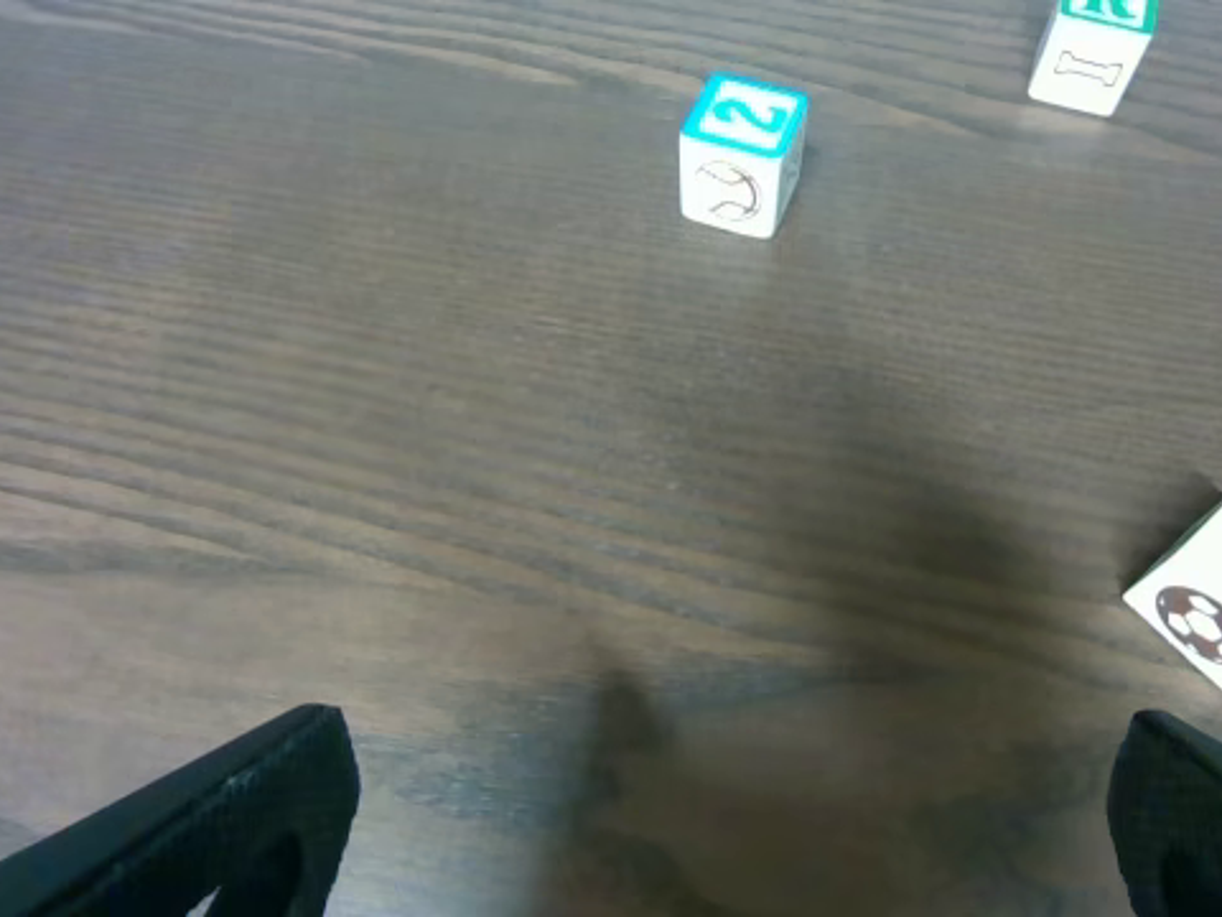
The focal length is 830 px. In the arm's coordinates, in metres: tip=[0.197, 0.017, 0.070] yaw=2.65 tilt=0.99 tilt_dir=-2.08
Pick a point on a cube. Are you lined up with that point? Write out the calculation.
Cube: at (747, 123)
Going straight down, the gripper lands at: (708, 834)
Offset right in the image ≈ 0.007 m
Offset up in the image ≈ 0.174 m
Image right, in the arm's axes = (cos(yaw), sin(yaw)) = (cos(2.65), sin(2.65)) = (-0.882, 0.472)
Image up, in the arm's axes = (-sin(yaw), cos(yaw)) = (-0.472, -0.882)
Move = offset right × image right + offset up × image up = 0.007 × (-0.882, 0.472) + 0.174 × (-0.472, -0.882) = (-0.088, -0.150) m
New position = tip + move = (0.197, 0.017) + (-0.088, -0.150) = (0.109, -0.133) m
Length of the move = √((-0.088)² + (-0.150)²) = 0.174 m
Lined up (within 0.02 m)? 0.174 ≥ 0.02, so no
